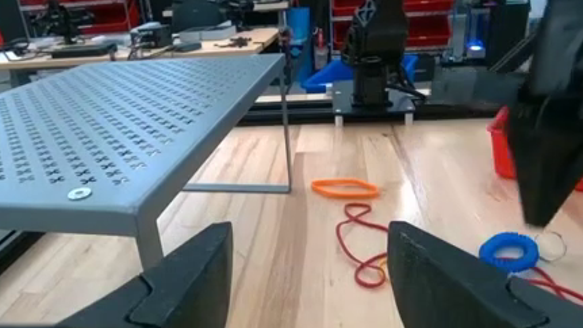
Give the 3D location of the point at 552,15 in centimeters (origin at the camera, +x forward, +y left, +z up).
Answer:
(29.0, -16.9, 9.6)

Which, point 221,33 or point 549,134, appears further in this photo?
point 221,33

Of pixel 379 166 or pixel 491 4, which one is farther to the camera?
pixel 491 4

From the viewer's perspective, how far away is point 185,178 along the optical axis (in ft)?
0.680

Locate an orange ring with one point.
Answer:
(344,189)

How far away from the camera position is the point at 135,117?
0.276 metres

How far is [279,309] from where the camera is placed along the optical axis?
13.03 inches

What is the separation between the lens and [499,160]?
1.644ft

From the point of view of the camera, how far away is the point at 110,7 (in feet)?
12.185

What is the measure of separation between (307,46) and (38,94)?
327.7cm

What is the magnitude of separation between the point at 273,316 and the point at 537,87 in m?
0.241

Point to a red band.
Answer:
[365,246]

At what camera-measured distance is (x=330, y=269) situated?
37.2cm

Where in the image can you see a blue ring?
[509,250]

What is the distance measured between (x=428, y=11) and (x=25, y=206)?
3.916m

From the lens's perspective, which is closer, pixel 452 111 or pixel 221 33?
pixel 452 111

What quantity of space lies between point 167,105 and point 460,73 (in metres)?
0.195

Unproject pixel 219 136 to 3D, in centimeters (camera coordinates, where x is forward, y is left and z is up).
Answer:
(25.4, 4.2, 1.6)

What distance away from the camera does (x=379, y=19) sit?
0.612 metres

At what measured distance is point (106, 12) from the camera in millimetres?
3729
